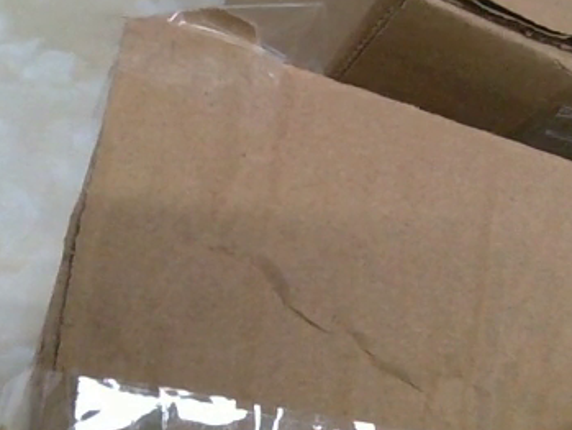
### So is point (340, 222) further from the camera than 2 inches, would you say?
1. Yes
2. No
1

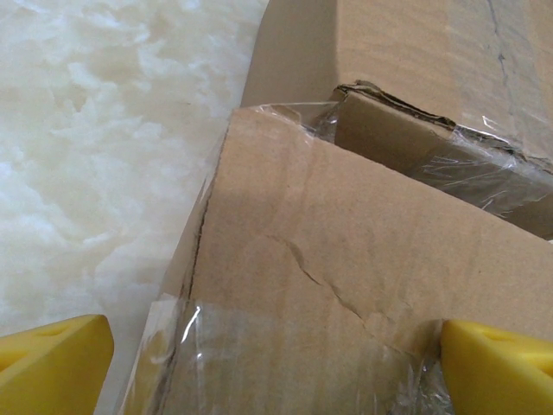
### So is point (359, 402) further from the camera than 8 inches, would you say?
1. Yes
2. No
2

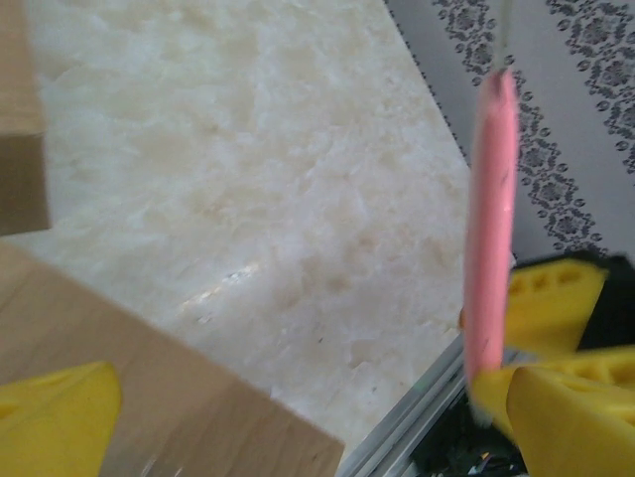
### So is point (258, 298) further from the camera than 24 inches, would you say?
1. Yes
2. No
2

